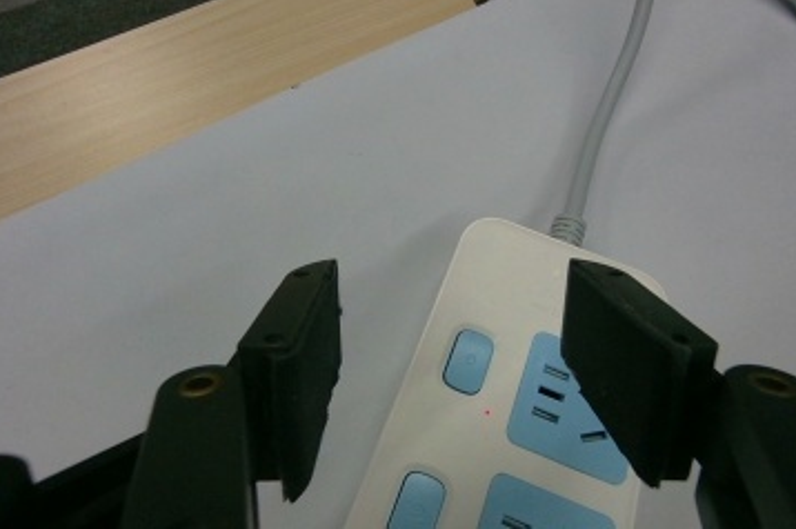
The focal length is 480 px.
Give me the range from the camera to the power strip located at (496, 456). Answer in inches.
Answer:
~5.1 in
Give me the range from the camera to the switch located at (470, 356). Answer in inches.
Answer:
~5.6 in
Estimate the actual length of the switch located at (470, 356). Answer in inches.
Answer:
~0.7 in
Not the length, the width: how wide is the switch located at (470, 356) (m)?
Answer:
~0.012 m
